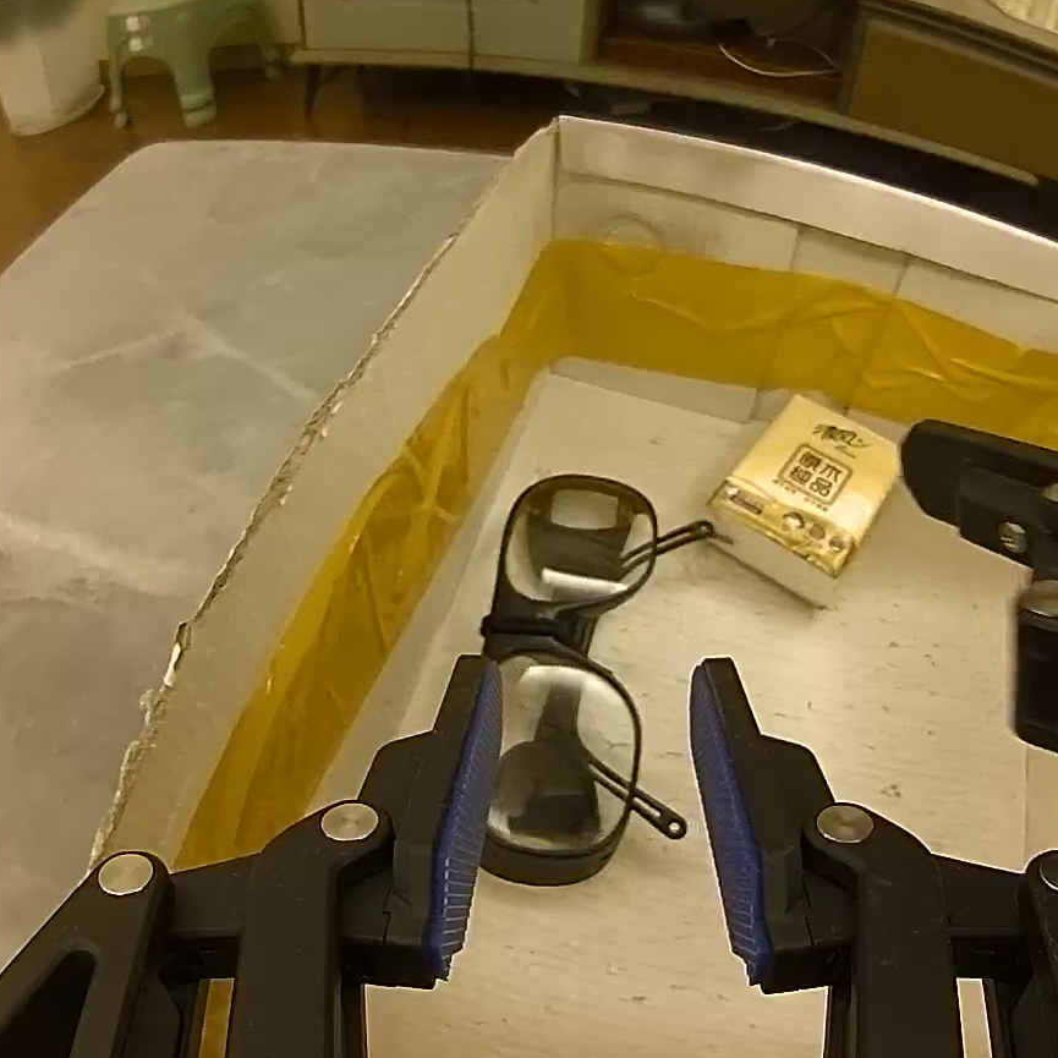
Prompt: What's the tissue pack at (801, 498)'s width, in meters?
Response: about 0.055m

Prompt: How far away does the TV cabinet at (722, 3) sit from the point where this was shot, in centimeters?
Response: about 135.3cm

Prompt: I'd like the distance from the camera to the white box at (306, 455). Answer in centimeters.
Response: about 13.9cm

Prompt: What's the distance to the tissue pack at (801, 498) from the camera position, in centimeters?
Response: about 26.4cm

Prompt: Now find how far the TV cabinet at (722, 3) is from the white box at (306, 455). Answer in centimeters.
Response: about 162.1cm

